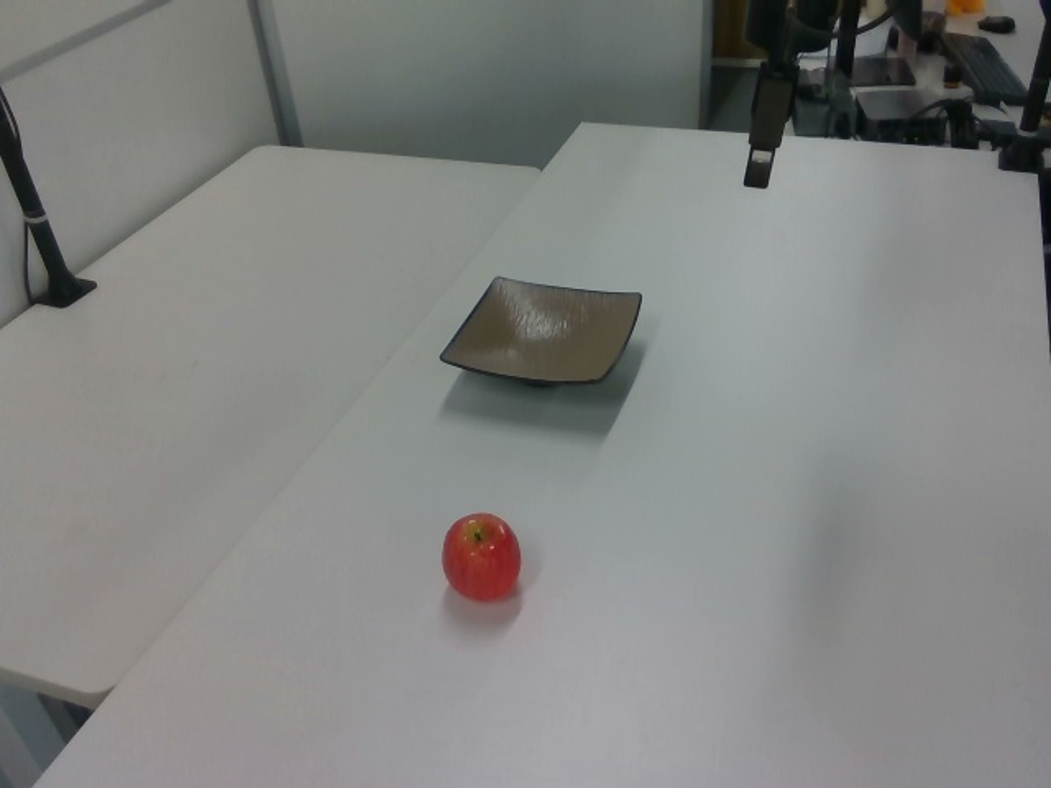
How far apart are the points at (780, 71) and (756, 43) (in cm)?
3.2
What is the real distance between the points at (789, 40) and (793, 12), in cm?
2.2
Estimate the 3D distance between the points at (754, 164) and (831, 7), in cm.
13.9
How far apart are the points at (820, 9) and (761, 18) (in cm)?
4.8
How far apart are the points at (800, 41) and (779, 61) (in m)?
0.022
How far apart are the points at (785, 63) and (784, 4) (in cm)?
4.7
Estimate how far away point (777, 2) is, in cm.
82.3
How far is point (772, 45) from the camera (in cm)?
84.0
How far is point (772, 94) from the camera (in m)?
0.829
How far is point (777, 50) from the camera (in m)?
0.841
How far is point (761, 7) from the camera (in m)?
0.836
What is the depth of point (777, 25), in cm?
83.1
